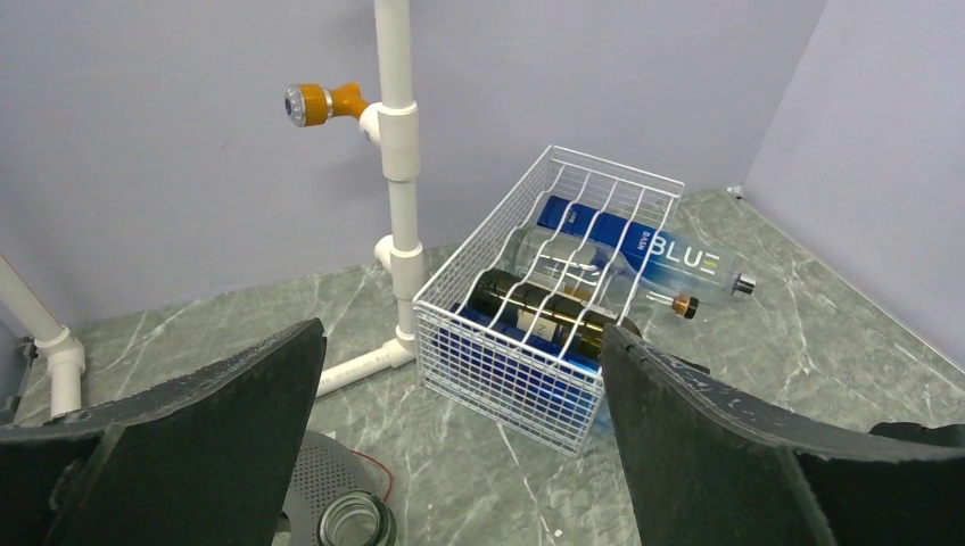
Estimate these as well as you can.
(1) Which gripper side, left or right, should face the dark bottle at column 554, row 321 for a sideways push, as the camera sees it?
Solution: right
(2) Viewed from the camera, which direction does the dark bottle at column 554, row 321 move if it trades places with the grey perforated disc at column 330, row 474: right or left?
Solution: left
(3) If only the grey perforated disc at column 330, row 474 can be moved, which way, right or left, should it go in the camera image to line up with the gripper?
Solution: right
